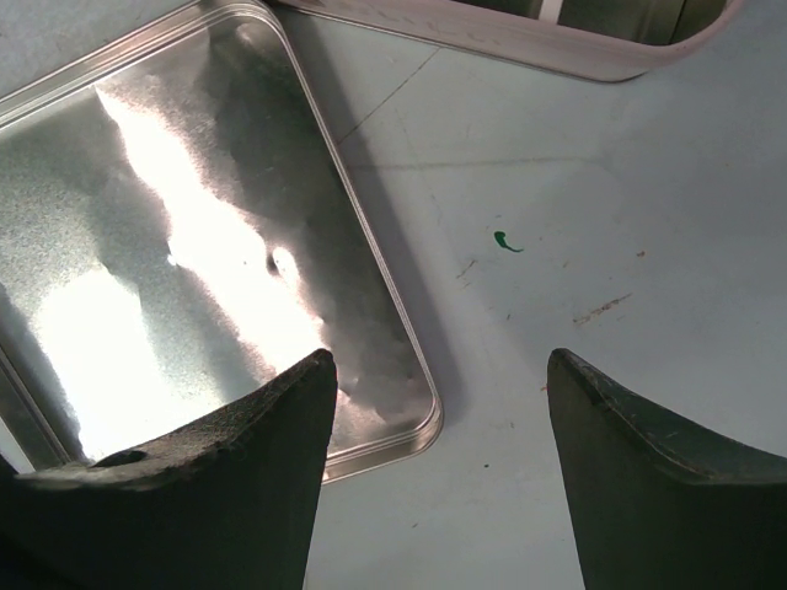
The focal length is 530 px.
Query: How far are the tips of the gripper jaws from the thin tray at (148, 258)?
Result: 5.5 inches.
